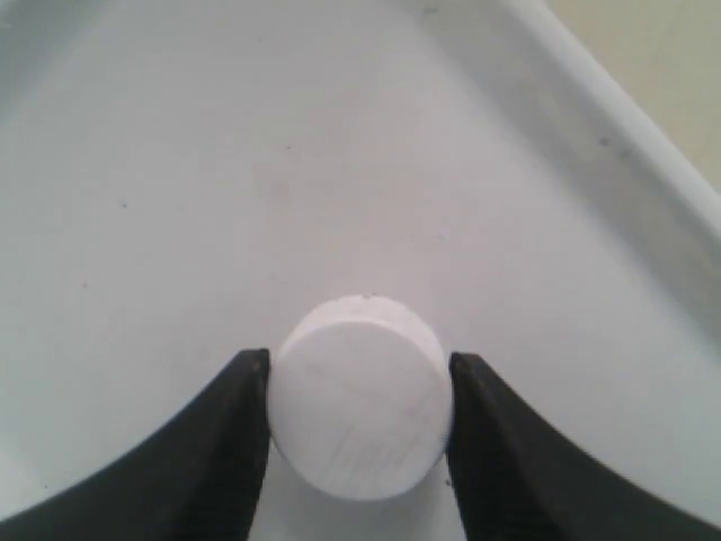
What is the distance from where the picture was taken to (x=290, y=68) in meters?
0.13

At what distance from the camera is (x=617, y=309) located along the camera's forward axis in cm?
12.9

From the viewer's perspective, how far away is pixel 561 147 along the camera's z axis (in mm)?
127

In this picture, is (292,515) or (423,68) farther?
(423,68)

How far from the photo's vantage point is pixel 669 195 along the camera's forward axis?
0.12 meters

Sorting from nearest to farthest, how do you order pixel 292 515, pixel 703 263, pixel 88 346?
pixel 292 515 < pixel 703 263 < pixel 88 346

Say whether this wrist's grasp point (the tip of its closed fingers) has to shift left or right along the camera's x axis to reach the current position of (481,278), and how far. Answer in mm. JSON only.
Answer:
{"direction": "right", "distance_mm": 28}

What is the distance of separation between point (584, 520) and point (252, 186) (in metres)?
0.10

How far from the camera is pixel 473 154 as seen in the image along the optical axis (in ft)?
0.42

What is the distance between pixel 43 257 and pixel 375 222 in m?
0.09

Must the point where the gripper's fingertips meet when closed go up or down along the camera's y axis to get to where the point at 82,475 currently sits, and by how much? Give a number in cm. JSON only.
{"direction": "down", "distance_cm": 2.9}

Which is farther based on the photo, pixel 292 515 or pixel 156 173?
pixel 156 173

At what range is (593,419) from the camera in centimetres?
13.1

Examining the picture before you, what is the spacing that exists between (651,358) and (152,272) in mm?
122

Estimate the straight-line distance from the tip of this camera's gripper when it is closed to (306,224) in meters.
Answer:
0.04

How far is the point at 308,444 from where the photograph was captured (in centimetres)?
8.0

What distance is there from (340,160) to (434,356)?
5.4 centimetres

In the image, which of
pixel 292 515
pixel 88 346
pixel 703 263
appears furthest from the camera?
pixel 88 346

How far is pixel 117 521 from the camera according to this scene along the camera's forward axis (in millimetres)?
63

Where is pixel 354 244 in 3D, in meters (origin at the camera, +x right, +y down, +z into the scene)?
(-0.001, 0.000, 0.135)

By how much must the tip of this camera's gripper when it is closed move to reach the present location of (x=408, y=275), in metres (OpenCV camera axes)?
(0.010, -0.025, 0.014)

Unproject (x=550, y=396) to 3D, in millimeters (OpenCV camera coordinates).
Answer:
(45, 36, 132)

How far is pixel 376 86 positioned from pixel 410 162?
0.02m

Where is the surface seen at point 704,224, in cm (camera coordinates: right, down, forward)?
(7.7, -0.5, 12.4)

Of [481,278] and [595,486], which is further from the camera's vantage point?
[481,278]

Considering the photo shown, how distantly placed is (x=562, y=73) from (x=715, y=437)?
0.297ft

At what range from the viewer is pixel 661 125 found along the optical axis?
124mm
